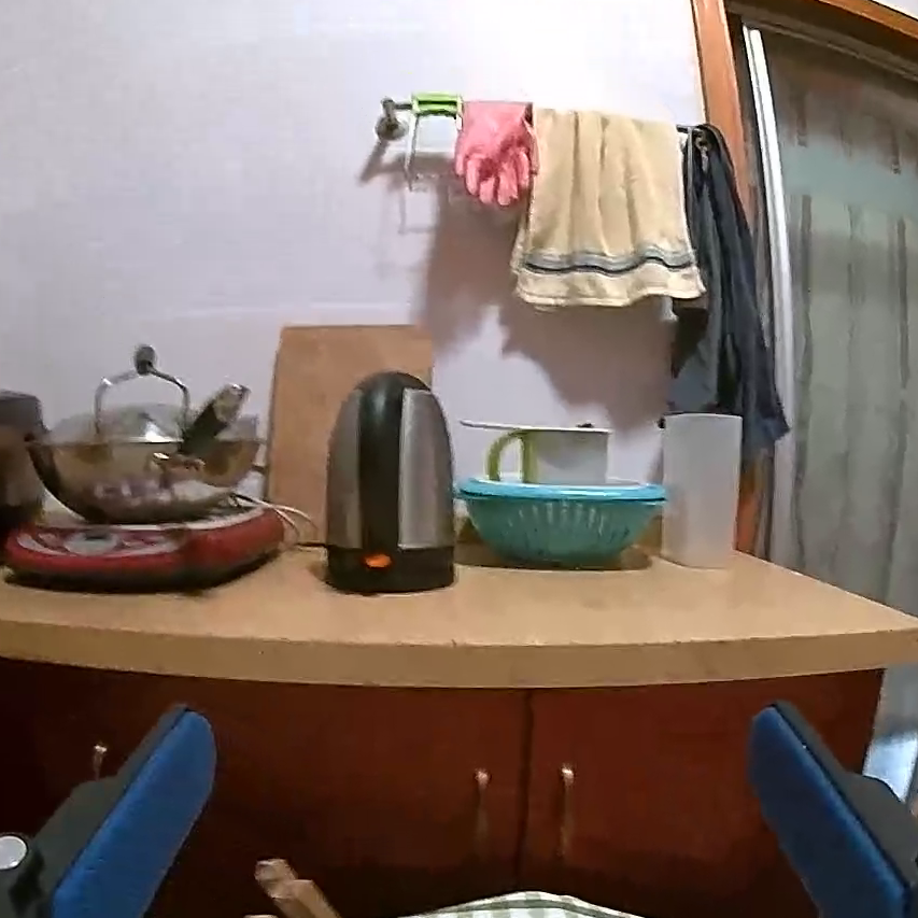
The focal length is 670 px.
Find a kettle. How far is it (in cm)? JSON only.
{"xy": [390, 452], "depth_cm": 65.2}
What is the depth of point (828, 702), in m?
0.560
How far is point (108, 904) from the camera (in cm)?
7.0
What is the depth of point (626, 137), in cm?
93.6
